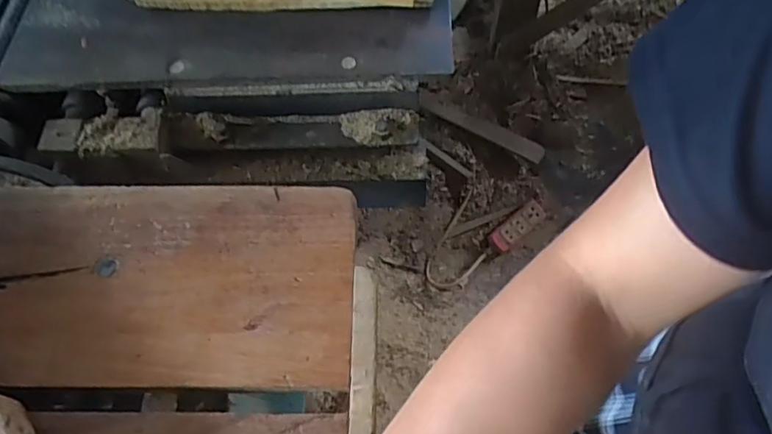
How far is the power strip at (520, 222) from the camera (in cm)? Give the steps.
Edge pixels: (493, 247), (540, 205)
Real span ≈ 15.5 cm
Span in pixels = √((540 − 493)² + (247 − 205)²) = 63 px
Focal length ≈ 580 px
Distance from the camera = focal length × real span / span in pixels = 580 × 15.5 / 63 = 142.7 cm
